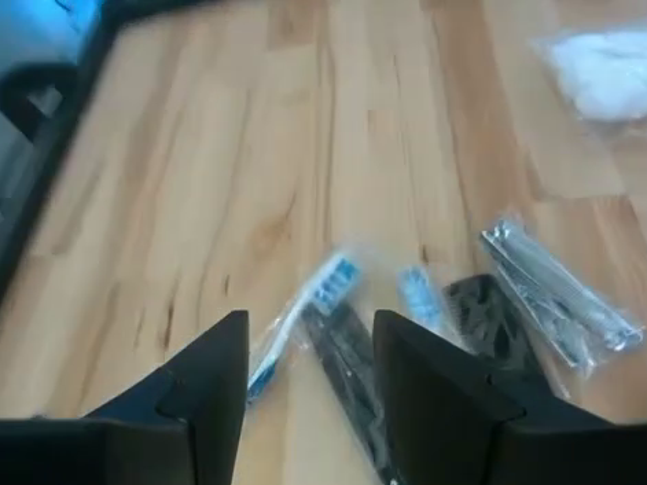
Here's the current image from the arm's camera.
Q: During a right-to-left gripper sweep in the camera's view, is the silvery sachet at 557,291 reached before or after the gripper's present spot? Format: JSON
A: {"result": "before"}
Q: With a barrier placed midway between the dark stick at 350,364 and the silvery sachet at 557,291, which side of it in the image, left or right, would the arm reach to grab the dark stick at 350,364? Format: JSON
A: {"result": "left"}
